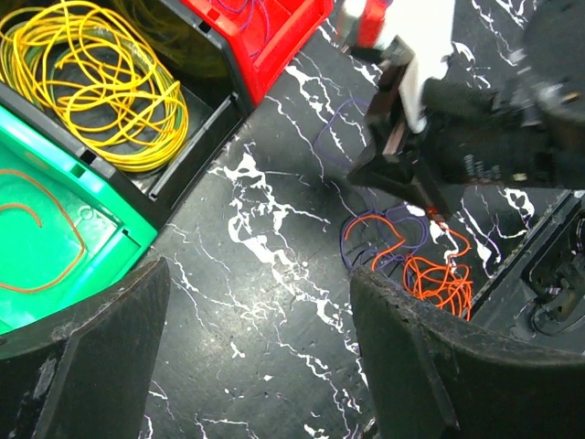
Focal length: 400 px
deeper of point (x=547, y=196) and point (x=576, y=154): point (x=547, y=196)
farther-by point (x=562, y=250) vs point (x=178, y=52): 164 millimetres
range to point (x=441, y=299): 390 millimetres
depth to point (x=11, y=234): 260 millimetres
